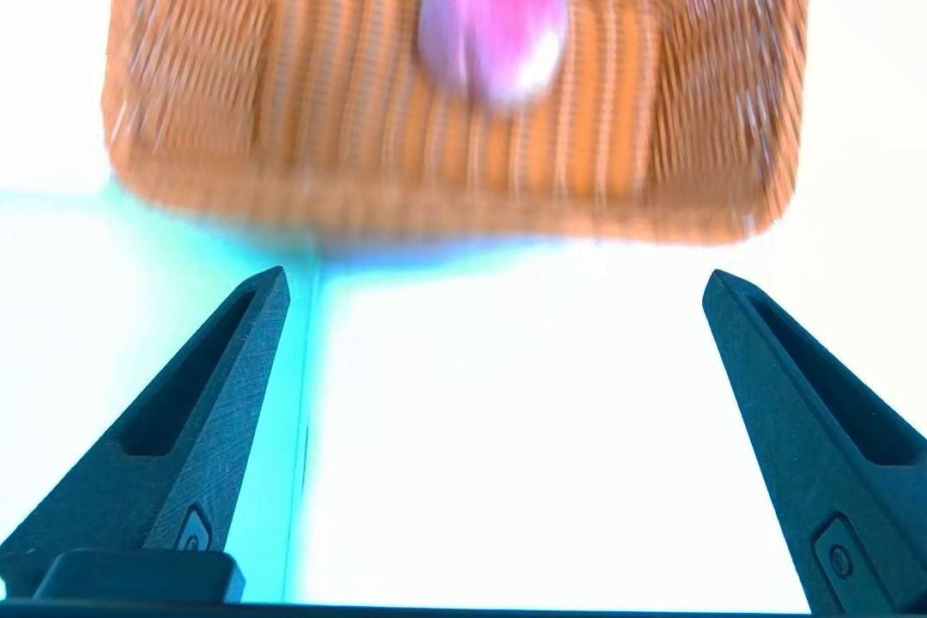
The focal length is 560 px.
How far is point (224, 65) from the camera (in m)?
0.296
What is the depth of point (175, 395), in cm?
8.5
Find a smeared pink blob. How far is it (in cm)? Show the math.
Pixel: (493, 43)
Endpoints: (421, 54), (561, 54)
Apparent span = 561 - 421 = 140 px
Physical span: about 8.0 cm
Depth = focal length * physical span / apparent span = 560 * 8.0 / 140 = 32.0 cm
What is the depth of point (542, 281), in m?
0.324
